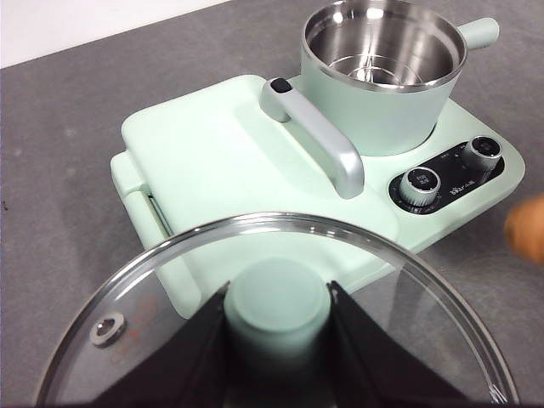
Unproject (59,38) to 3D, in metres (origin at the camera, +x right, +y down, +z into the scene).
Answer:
(-0.339, -0.258, 0.601)

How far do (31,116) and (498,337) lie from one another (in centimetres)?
60.3

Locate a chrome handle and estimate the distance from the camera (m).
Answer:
[319,144], 0.323 m

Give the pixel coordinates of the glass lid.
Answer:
[400, 314]

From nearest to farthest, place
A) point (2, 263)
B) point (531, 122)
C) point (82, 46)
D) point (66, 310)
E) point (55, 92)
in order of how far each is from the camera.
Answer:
point (66, 310)
point (2, 263)
point (531, 122)
point (55, 92)
point (82, 46)

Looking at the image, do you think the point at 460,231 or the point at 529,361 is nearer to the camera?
the point at 529,361

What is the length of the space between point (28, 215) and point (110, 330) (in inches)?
13.49

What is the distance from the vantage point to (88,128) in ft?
1.657

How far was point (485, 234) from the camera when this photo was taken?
0.407 metres

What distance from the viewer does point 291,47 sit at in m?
0.613

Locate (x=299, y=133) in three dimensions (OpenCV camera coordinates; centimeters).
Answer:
(2.1, -6.9, 37.2)

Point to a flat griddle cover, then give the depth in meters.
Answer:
(212, 161), 0.353 meters

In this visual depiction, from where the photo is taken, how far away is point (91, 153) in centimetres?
47.8

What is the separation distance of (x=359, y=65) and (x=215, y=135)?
19.3cm

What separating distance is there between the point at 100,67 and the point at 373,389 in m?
0.635

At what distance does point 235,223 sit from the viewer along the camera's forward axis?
7.23 inches

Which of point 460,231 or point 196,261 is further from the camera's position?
point 460,231

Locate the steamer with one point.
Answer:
(382, 80)

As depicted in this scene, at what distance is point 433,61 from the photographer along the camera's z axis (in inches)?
15.91

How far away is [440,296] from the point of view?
16.0 cm

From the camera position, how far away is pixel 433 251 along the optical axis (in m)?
0.394
